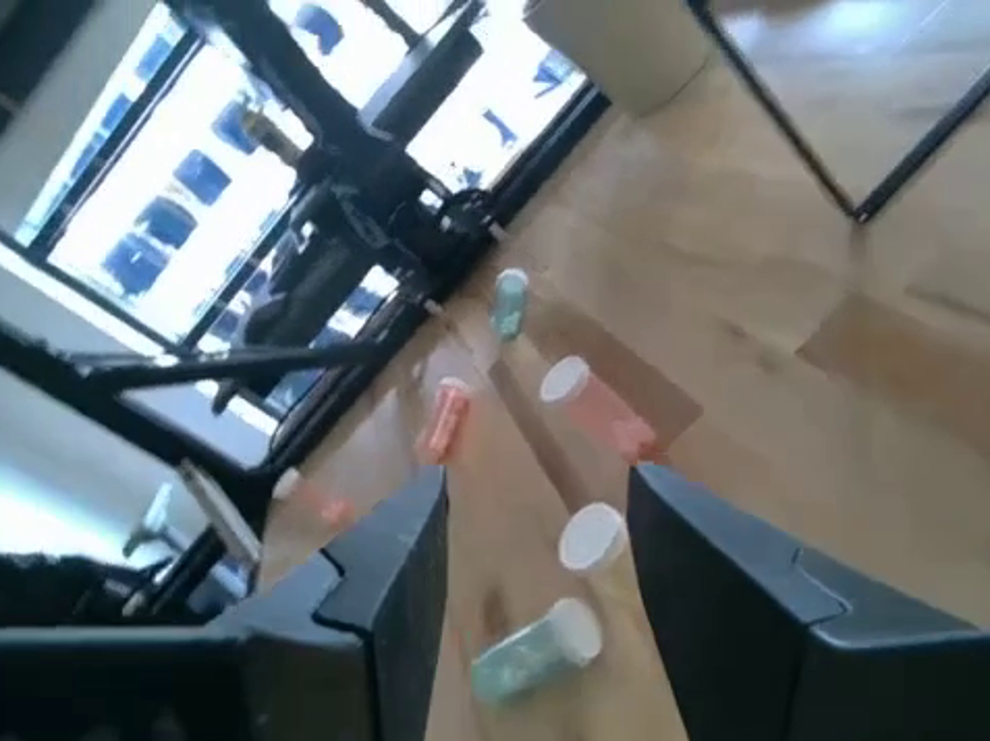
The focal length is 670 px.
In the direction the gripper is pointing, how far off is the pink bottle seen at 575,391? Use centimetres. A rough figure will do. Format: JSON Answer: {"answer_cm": 20}
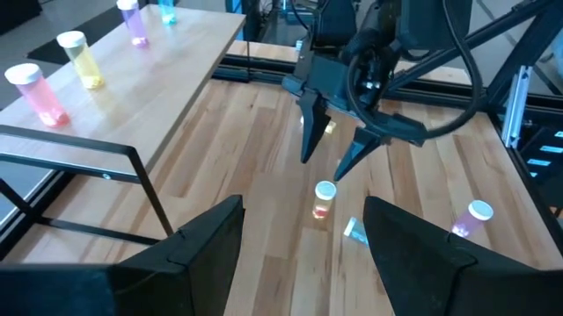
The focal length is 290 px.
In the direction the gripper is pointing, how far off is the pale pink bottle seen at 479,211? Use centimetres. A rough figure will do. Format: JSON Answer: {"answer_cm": 22}
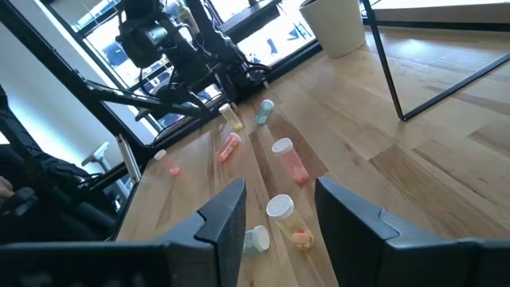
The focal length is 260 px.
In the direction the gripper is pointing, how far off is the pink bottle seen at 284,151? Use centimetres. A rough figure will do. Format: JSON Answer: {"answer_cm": 20}
